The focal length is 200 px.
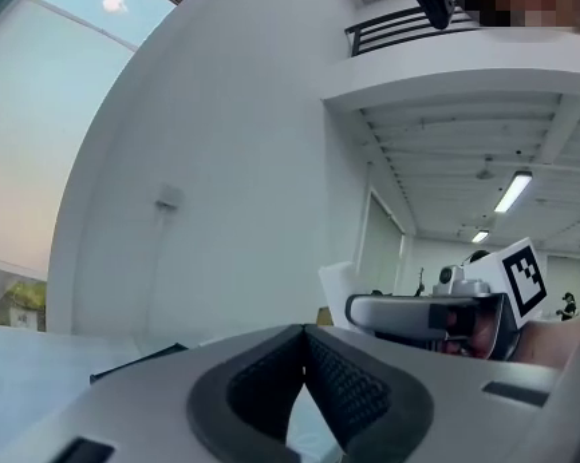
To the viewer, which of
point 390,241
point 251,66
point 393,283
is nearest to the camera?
point 251,66

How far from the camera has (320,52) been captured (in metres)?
1.380

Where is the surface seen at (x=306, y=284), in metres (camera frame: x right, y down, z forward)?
(0.121, 0.405, 1.510)

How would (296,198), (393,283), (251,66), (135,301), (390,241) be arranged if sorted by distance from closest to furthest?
(135,301), (251,66), (296,198), (390,241), (393,283)

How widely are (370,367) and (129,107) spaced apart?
0.944 m

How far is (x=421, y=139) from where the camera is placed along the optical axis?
1885 mm

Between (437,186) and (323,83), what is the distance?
7.923 ft

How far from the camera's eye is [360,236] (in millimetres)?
2214

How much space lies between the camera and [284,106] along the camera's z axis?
116.0cm

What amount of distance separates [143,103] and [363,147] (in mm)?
2043

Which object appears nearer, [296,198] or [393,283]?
[296,198]

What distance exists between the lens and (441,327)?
12.1cm

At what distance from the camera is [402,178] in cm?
277.4

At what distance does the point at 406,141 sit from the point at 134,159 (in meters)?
2.466

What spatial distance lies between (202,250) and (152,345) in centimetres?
47.3

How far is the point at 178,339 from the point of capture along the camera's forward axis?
31.44 inches

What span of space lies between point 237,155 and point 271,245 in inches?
21.25

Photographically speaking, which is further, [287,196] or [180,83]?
[287,196]

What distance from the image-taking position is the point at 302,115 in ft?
4.242

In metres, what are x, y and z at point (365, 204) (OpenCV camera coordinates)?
(0.867, -0.318, 2.238)

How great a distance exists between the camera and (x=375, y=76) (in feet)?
4.007

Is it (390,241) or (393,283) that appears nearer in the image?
(390,241)

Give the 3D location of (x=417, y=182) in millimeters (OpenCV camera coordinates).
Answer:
(1953, -753, 2744)
